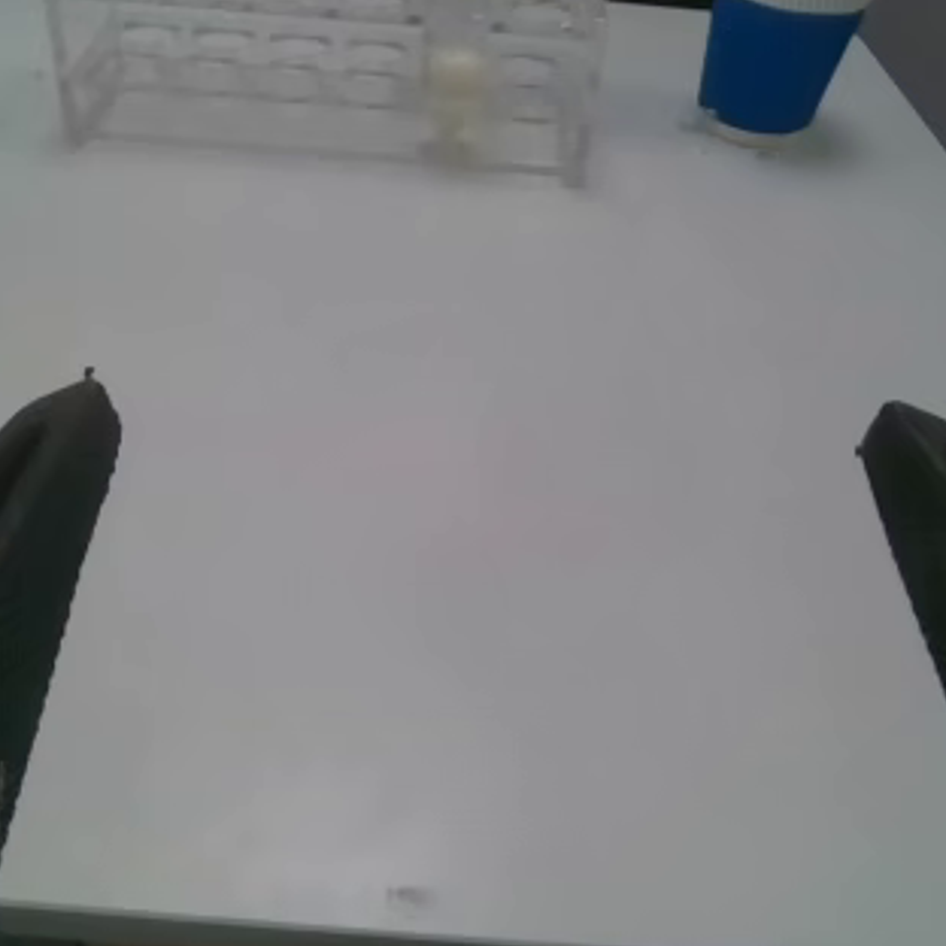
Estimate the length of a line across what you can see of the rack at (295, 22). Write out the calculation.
Actual span ~ 24.2 cm
Edge pixels: (49, 27), (599, 74)
Apparent span = sqrt((599 - 49)**2 + (74 - 27)**2) = 552 px
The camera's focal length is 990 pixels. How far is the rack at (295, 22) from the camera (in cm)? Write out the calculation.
Depth = focal length * actual span / apparent span = 990 * 24.2 / 552 = 43.4 cm
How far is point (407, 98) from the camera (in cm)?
44.7
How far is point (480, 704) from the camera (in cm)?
25.5
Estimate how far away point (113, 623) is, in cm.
26.6
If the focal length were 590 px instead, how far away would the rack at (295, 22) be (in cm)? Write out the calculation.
Depth = focal length * actual span / apparent span = 590 * 24.2 / 552 = 25.9 cm
